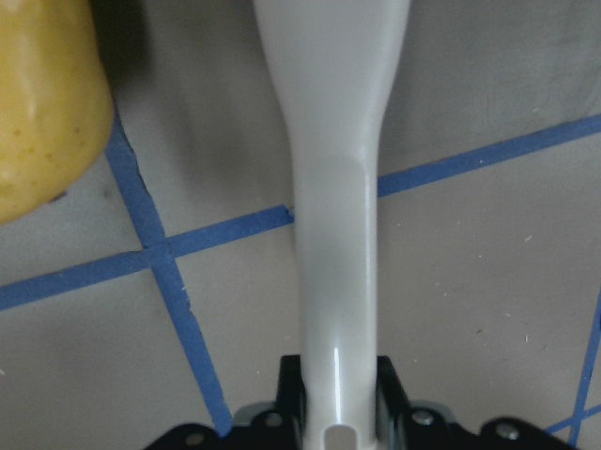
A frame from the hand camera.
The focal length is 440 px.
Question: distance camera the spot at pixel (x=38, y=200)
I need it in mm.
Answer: 111 mm

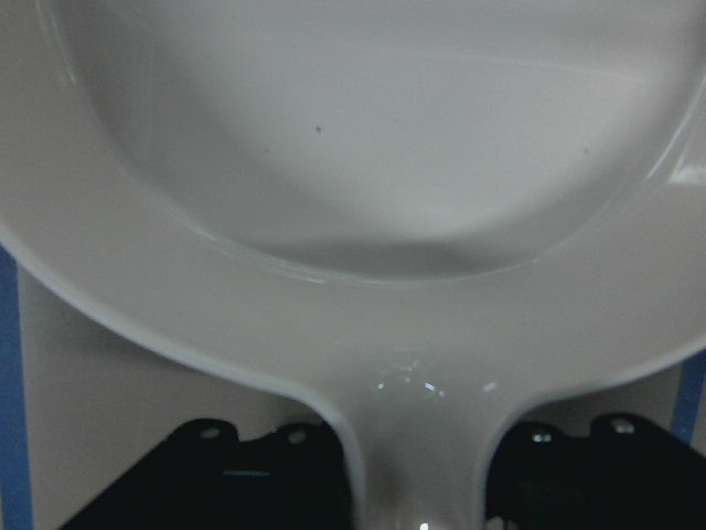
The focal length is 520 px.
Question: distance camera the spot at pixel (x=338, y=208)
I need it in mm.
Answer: 161 mm

